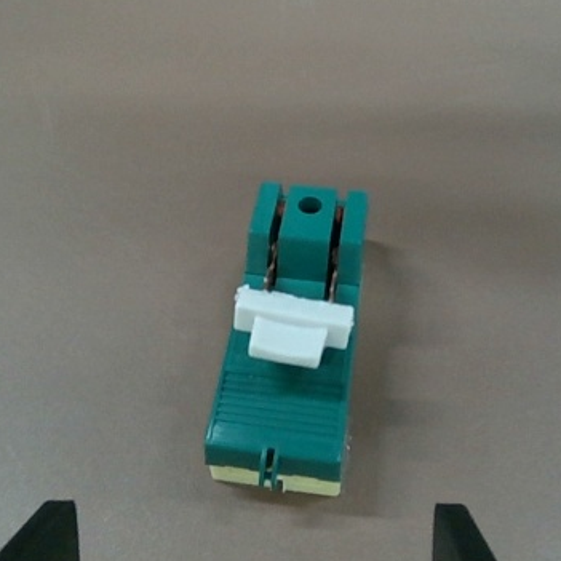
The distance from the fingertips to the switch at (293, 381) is 5.3 cm.
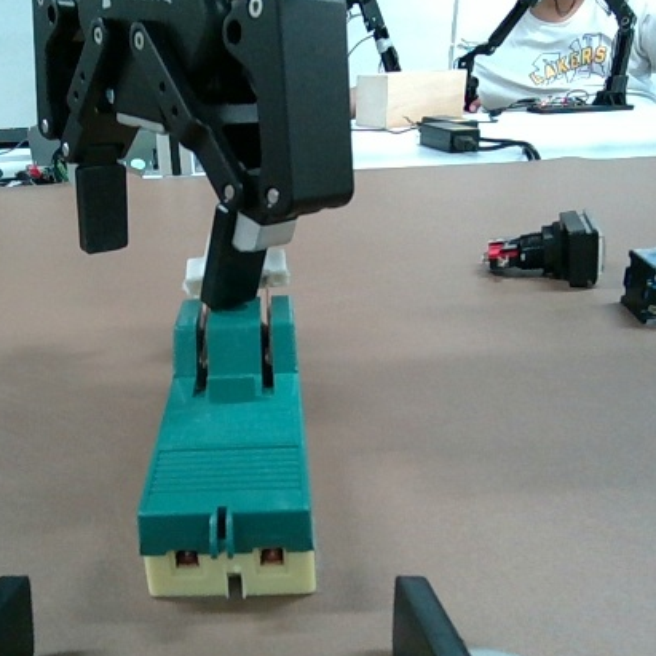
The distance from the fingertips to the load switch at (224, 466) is 3.9 cm.
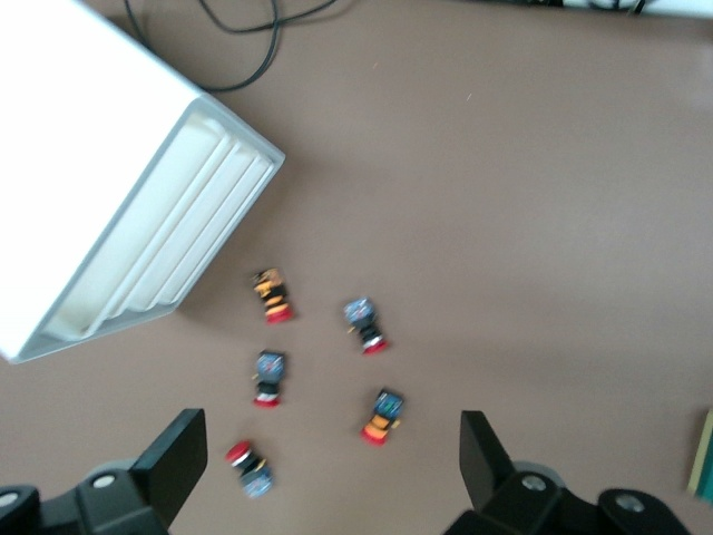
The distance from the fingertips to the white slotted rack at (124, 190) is 29.5 cm.
